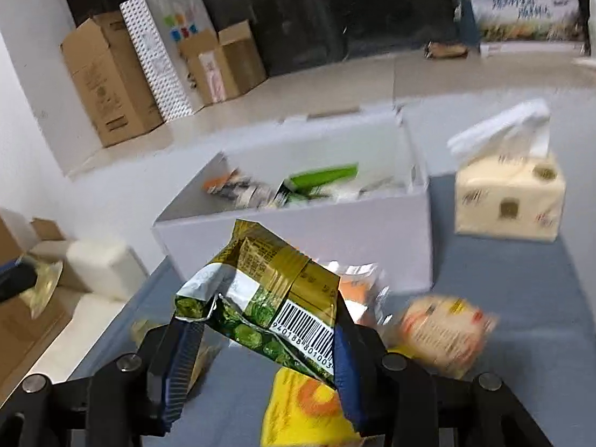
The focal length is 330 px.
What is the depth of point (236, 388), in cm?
28.3
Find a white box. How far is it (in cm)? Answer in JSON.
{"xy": [386, 229], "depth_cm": 27.4}
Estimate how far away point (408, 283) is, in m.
0.300
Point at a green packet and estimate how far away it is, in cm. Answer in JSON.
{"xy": [263, 294], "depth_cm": 10.5}
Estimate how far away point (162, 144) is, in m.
0.699
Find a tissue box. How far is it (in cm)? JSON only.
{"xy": [505, 197], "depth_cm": 28.1}
